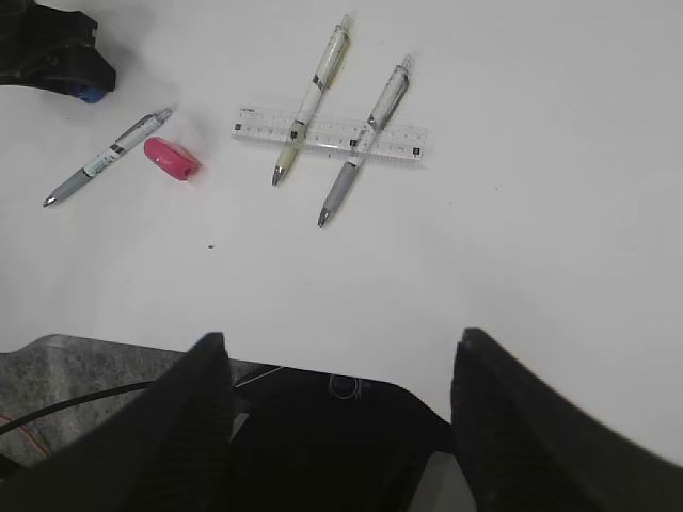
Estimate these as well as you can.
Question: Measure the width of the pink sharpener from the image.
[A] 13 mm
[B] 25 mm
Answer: B

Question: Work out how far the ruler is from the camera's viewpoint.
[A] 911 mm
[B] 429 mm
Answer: B

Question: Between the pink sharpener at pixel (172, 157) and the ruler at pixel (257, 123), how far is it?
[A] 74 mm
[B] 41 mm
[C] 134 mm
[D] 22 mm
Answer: A

